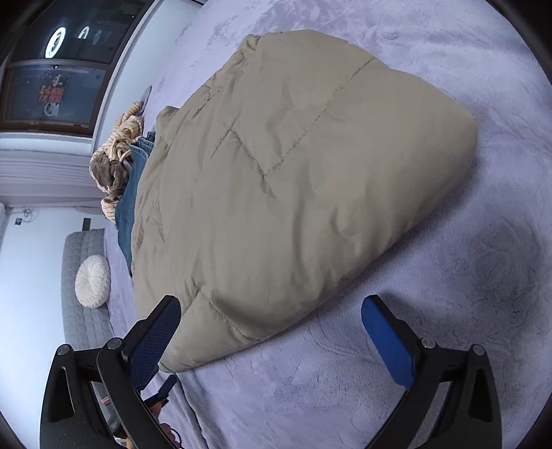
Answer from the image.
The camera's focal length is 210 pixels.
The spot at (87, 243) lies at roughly 1.266 m from the camera.
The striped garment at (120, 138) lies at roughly 0.665 m from the camera.
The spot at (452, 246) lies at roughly 0.086 m from the camera.
